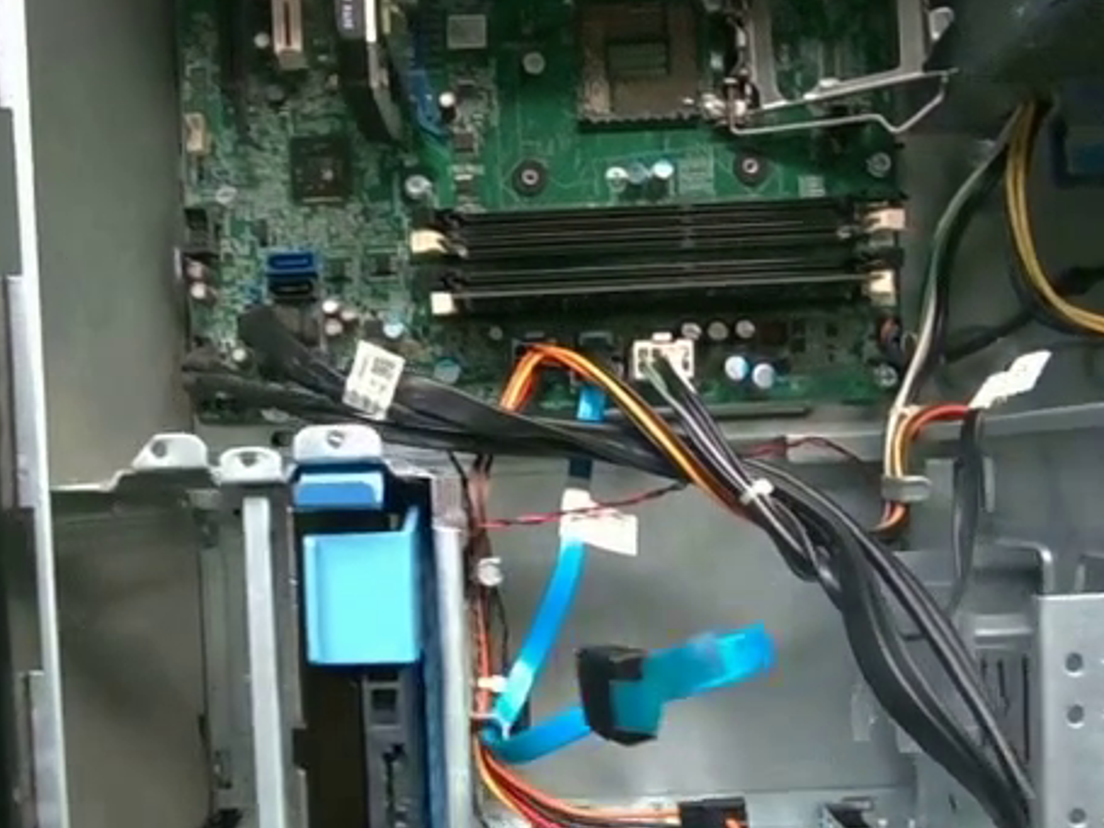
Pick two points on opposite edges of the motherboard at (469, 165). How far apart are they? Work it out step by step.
Physical size ≈ 24.3 cm
Opposite edges: (183, 165), (896, 165)
Size in the image = 896 - 183 = 713 px
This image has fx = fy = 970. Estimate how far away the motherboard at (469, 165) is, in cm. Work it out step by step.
Depth = focal length * physical size / size in the image = 970 * 24.3 / 713 = 33.1 cm
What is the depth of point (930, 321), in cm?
31.9
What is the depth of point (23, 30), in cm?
18.2
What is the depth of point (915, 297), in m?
0.33
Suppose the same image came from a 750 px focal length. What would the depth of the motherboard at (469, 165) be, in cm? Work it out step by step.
Depth = focal length * physical size / size in the image = 750 * 24.3 / 713 = 25.6 cm
